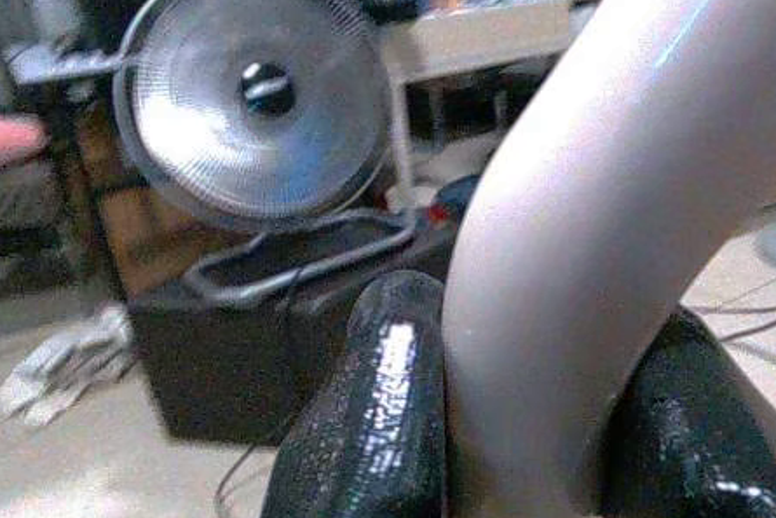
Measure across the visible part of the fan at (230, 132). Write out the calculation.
True span ≈ 40.6 cm
Opposite edges: (140, 167), (384, 73)
Span in pixels = √((384 − 140)² + (167 − 73)²) = 261 px
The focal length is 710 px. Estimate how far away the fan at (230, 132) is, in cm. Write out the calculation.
Distance from the camera = focal length × true span ÷ span in pixels = 710 × 40.6 ÷ 261 = 110.4 cm
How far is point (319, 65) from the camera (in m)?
1.122
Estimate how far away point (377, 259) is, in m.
1.174
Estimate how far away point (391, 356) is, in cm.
6.6
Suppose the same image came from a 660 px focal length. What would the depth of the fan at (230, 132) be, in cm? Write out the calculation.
Distance from the camera = focal length × true span ÷ span in pixels = 660 × 40.6 ÷ 261 = 102.7 cm
